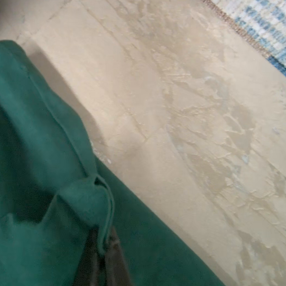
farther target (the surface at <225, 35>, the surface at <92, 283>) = surface at <225, 35>
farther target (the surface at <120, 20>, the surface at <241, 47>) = surface at <241, 47>
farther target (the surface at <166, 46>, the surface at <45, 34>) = surface at <166, 46>
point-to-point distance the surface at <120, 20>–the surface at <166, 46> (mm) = 55
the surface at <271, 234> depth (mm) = 194
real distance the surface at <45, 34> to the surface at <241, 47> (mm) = 224
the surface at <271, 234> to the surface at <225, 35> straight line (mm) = 202
